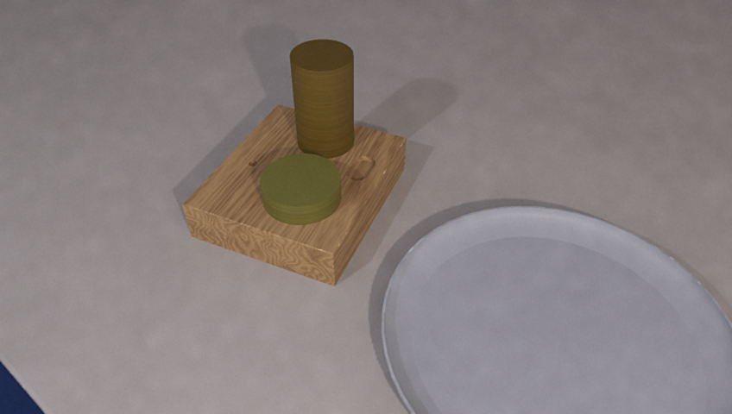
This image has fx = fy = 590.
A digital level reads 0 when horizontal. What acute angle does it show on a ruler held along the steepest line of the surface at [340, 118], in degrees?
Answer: 90
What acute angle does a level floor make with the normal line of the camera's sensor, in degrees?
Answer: 44
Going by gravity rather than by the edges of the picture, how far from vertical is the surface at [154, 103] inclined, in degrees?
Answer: 90
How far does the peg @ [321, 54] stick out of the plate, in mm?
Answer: 67
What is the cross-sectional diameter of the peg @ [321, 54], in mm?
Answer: 40
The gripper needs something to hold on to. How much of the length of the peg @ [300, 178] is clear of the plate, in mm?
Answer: 15
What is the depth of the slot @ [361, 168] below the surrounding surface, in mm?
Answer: 4
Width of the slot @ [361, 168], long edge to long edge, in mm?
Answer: 14
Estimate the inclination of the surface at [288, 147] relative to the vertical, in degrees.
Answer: 90
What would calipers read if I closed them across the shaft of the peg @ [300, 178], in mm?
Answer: 49
